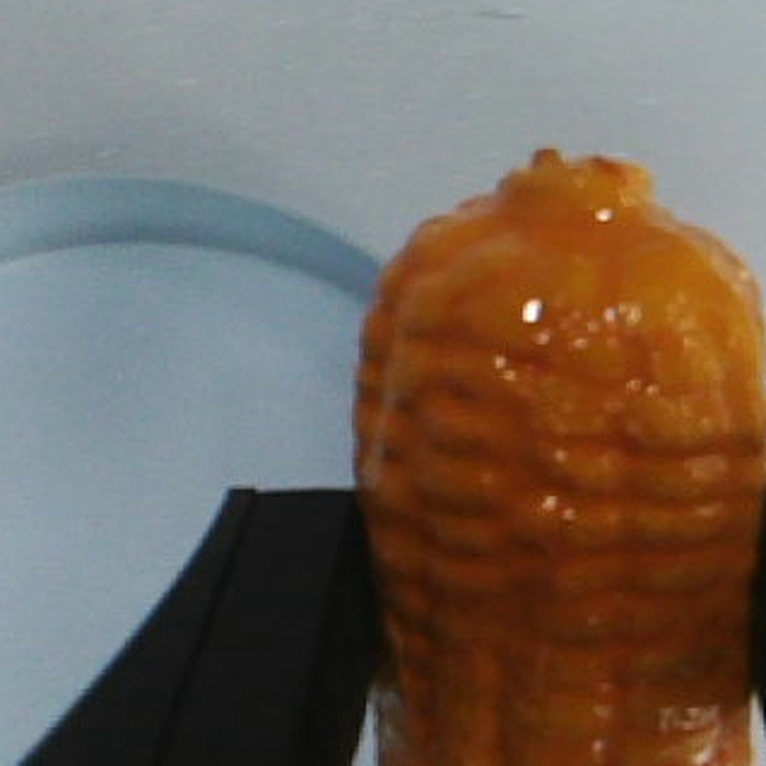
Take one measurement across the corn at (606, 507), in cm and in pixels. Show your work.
Real span ≈ 3.6 cm
Opposite edges: (364, 507), (759, 507)
Apparent span = 759 - 364 = 395 px
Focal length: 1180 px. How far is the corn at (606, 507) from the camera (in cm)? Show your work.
Distance from the camera = focal length × real span / apparent span = 1180 × 3.6 / 395 = 10.8 cm
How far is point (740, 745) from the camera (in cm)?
11.1
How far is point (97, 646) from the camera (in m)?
0.251
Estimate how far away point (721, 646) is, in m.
0.107
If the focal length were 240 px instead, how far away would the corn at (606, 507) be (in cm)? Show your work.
Distance from the camera = focal length × real span / apparent span = 240 × 3.6 / 395 = 2.2 cm
